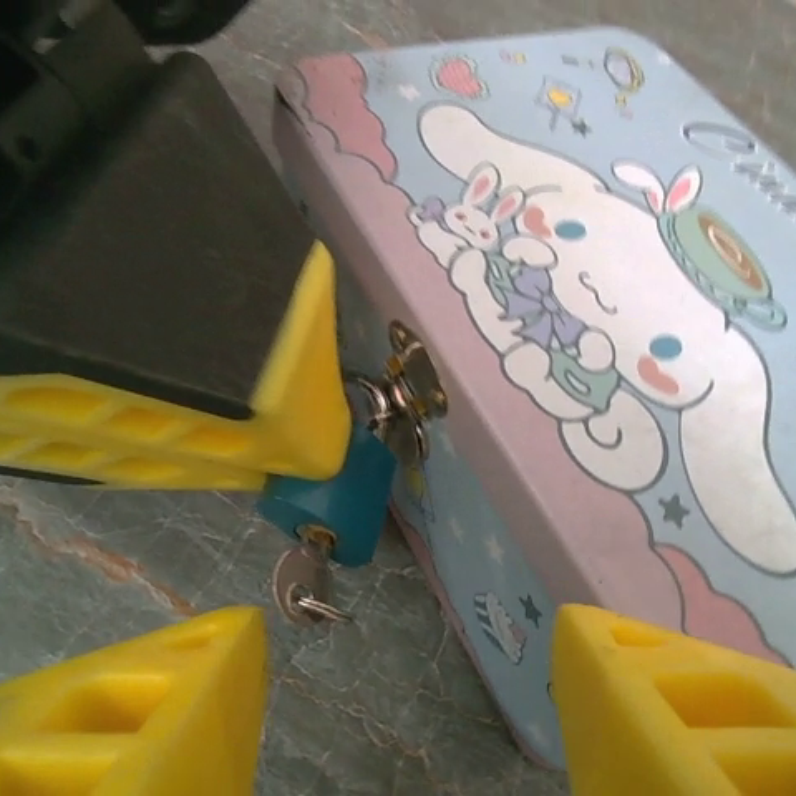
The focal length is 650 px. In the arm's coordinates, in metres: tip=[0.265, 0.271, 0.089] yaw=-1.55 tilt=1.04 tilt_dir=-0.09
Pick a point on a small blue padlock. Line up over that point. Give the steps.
Small blue padlock: pixel (329, 506)
Where the gripper would land: (355, 708)
Gap right in the image: about -0.012 m
Gap up in the image: about 0.025 m
Image right, in the arm's axes = (cos(yaw), sin(yaw)) = (cos(-1.55), sin(-1.55)) = (0.021, -1.000)
Image up, in the arm's axes = (-sin(yaw), cos(yaw)) = (1.000, 0.021)
Move = gap right * image right + gap up * image up = -0.012 * (0.021, -1.000) + 0.025 * (1.000, 0.021) = (0.025, 0.013) m
New position = tip + move = (0.265, 0.271) + (0.025, 0.013) = (0.290, 0.284) m
Length of the move = sqrt(0.025^2 + 0.013^2) = 0.028 m
Already lined up (within 0.02 m)? 0.028 >= 0.02, so no
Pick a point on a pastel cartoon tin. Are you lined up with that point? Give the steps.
Pastel cartoon tin: pixel (619, 332)
Where the gripper would land: (355, 708)
Gap right in the image: about 0.044 m
Gap up in the image: about 0.062 m
Image right, in the arm's axes = (cos(yaw), sin(yaw)) = (cos(-1.55), sin(-1.55)) = (0.021, -1.000)
Image up, in the arm's axes = (-sin(yaw), cos(yaw)) = (1.000, 0.021)
Move = gap right * image right + gap up * image up = 0.044 * (0.021, -1.000) + 0.062 * (1.000, 0.021) = (0.063, -0.043) m
New position = tip + move = (0.265, 0.271) + (0.063, -0.043) = (0.328, 0.228) m
Length of the move = sqrt(0.063^2 + (-0.043)^2) = 0.076 m
Lined up (within 0.02 m)? 0.076 >= 0.02, so no
